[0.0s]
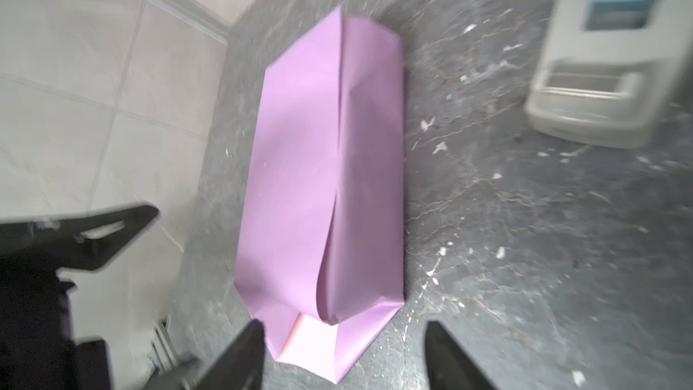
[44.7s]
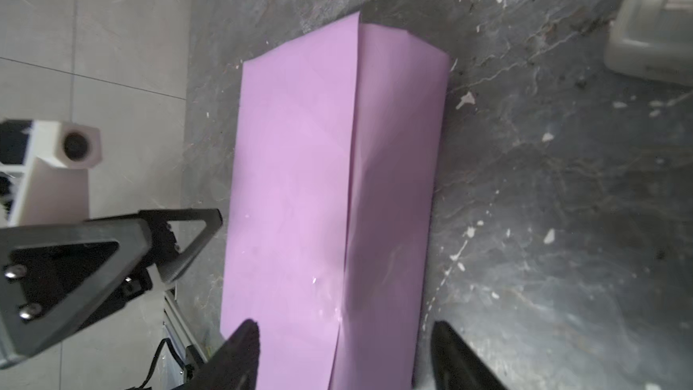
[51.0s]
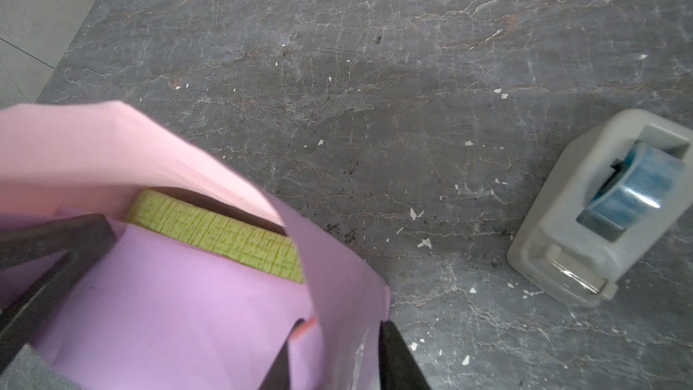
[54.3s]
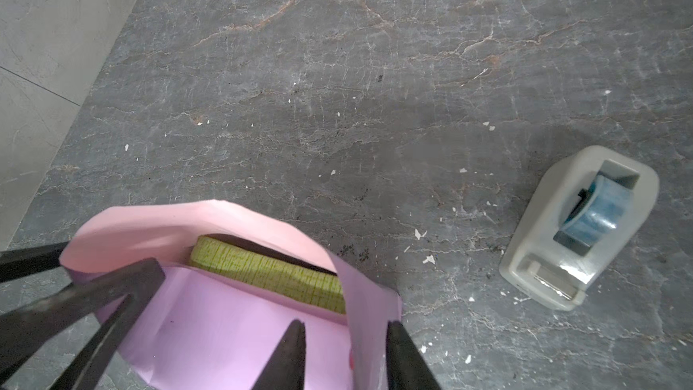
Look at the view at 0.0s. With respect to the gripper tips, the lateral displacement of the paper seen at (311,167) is two centimetres left.
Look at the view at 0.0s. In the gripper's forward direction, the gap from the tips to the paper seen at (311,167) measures eleven centimetres.
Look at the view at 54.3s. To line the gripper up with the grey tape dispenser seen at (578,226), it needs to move seventeen centimetres right.
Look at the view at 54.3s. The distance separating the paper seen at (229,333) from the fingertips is eight centimetres.
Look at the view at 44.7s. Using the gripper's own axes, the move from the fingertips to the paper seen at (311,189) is two centimetres left, two centimetres up and six centimetres forward.
